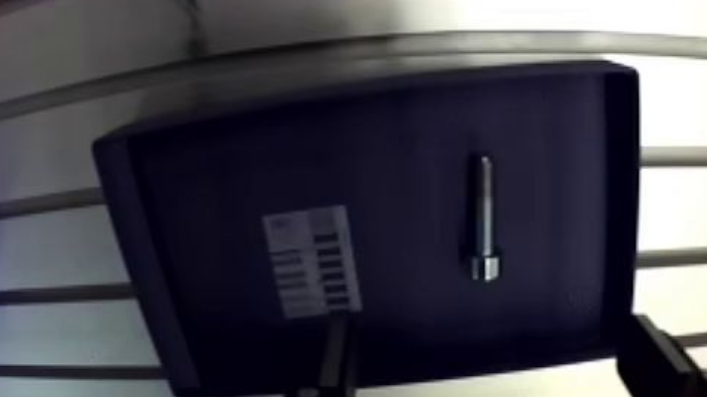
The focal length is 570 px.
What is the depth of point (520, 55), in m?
0.213
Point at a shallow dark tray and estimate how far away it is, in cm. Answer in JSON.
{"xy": [356, 108], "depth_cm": 21.6}
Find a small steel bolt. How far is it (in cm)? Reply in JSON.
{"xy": [480, 218], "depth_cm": 22.6}
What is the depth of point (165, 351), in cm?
23.7
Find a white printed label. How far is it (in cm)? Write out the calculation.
Position in the image: (314, 261)
Endpoints: (273, 269), (353, 257)
Span in pixels = sqrt((353 - 273)**2 + (269 - 257)**2) = 81 px
Actual span ~ 3.6 cm
Depth = focal length * actual span / span in pixels = 570 * 3.6 / 81 = 25.3 cm
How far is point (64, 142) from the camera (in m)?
0.227
